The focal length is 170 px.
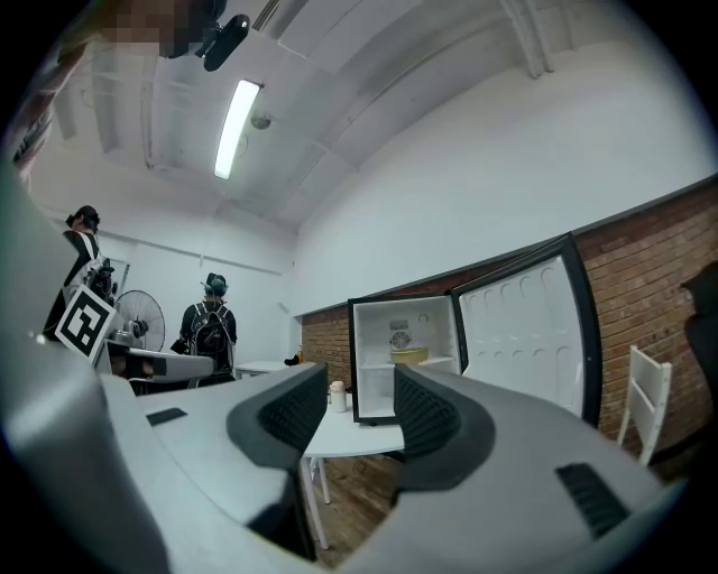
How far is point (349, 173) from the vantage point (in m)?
2.021

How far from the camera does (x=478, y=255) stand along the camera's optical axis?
0.866 meters

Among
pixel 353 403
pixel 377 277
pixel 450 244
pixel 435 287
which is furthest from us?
pixel 377 277

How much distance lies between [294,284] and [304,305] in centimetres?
56.6

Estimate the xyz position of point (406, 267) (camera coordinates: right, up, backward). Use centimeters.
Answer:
(34.8, 11.8, -122.4)

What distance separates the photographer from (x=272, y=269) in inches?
102.29

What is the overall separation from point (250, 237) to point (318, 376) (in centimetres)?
308.9

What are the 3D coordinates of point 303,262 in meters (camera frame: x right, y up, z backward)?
(-0.875, 0.317, -2.541)

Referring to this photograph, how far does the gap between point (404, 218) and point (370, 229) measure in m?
0.375

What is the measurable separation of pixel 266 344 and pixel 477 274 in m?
2.627

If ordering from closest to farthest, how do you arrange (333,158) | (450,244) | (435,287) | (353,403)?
(353,403) → (450,244) → (435,287) → (333,158)

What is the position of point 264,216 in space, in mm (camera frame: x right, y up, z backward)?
(-1707, 1188, -2675)

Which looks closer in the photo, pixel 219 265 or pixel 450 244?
pixel 450 244

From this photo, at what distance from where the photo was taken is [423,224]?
45.87 inches

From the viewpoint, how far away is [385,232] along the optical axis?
4.688 feet

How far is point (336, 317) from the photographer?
6.364 ft

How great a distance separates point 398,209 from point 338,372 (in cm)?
177.5

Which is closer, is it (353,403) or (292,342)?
(353,403)

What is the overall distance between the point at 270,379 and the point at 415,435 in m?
0.081

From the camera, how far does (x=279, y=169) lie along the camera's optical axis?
191.4 cm

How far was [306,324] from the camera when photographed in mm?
2410

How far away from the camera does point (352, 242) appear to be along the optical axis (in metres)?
1.736

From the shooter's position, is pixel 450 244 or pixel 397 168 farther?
pixel 397 168
